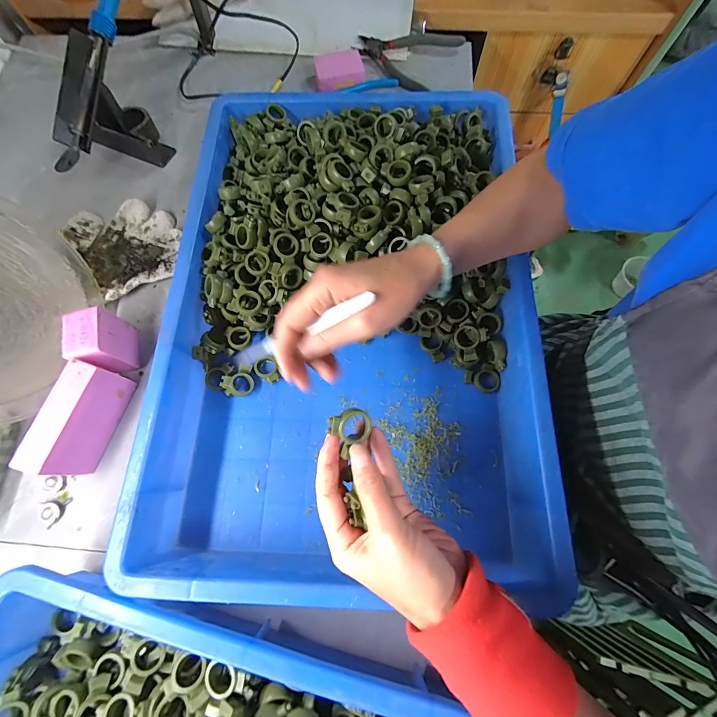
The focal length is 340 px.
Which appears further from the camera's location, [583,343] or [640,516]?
[583,343]

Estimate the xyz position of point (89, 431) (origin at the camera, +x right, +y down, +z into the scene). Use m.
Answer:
(-0.280, 0.077, 0.359)

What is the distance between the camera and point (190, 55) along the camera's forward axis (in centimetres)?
60.3

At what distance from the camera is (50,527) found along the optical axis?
14.19 inches

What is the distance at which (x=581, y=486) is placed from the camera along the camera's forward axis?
0.36 m

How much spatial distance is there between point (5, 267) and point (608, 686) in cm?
132.8

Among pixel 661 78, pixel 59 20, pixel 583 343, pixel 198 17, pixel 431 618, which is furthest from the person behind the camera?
pixel 59 20

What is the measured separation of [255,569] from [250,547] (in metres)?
0.06

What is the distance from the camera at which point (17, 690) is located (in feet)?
0.93

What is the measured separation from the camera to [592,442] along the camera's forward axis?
338mm

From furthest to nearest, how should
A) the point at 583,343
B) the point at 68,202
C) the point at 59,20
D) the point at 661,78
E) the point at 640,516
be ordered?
the point at 59,20, the point at 68,202, the point at 583,343, the point at 640,516, the point at 661,78

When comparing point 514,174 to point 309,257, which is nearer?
point 514,174

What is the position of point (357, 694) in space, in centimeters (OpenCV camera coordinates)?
(-0.1, 24.0, 24.6)

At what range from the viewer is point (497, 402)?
1.239ft

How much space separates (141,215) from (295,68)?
36.4cm

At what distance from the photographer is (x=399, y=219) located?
382mm

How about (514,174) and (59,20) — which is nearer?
(514,174)

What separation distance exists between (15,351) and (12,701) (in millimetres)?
323

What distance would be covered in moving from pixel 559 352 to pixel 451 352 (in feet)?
0.52

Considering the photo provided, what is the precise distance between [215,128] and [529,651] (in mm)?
592

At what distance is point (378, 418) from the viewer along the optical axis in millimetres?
381

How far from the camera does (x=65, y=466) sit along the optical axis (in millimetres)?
340

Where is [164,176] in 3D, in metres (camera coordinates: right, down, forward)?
(-0.291, -0.272, 0.516)
